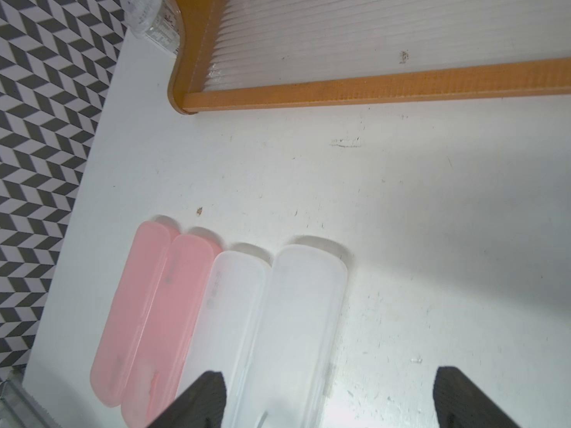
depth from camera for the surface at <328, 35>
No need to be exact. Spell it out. Twenty-seven centimetres.
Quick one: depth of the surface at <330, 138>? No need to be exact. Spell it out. Twenty-six centimetres.
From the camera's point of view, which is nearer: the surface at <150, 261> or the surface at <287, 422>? The surface at <287, 422>.
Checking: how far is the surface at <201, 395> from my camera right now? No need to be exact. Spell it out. Eight centimetres.
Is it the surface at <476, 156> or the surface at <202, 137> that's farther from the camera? The surface at <202, 137>.
